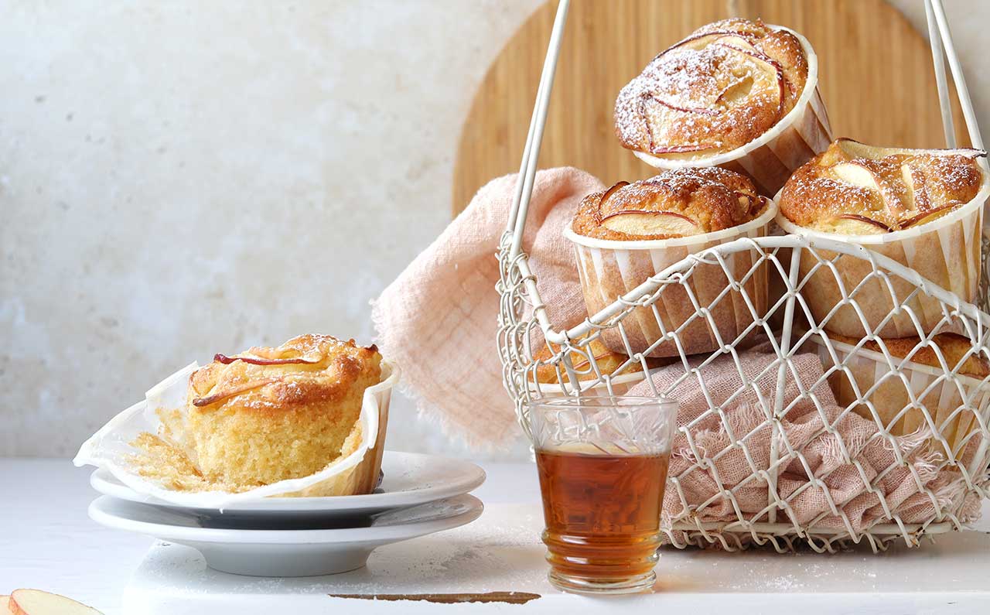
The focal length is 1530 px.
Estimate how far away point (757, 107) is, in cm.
69.3
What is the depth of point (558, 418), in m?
0.602
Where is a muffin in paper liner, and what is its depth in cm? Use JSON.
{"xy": [313, 485], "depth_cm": 61.9}
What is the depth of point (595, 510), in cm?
59.7
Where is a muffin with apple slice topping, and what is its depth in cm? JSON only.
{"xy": [271, 420], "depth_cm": 65.7}
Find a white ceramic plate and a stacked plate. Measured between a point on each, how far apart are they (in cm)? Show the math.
White ceramic plate: pixel (285, 541), depth ≈ 60.6 cm
Stacked plate: pixel (303, 519), depth ≈ 64.1 cm
Gap across the image ≈ 0.5 cm
Depth gap = 64.1 − 60.6 = 3.5 cm
Distance = √(gap across the image² + depth gap²) = √(0.5² + 3.5²) = 3.5 cm
